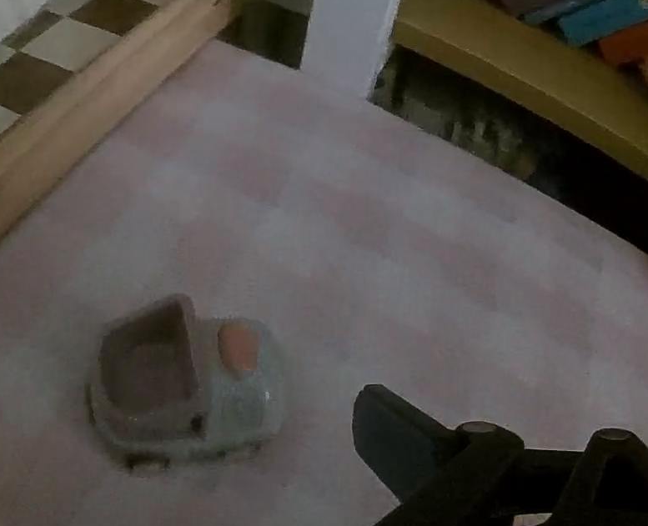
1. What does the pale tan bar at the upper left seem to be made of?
Wood
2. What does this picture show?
A small toy vehicle with an open back sits on a pink and white checked surface, with black gripper fingers in the lower right corner.
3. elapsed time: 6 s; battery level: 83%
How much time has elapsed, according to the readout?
The elapsed time is 6 seconds.
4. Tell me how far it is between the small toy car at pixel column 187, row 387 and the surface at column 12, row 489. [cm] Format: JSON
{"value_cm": 7.1}
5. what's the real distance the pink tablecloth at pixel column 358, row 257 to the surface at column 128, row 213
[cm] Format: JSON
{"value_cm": 9.6}
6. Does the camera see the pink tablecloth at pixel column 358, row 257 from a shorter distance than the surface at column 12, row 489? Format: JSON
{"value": false}
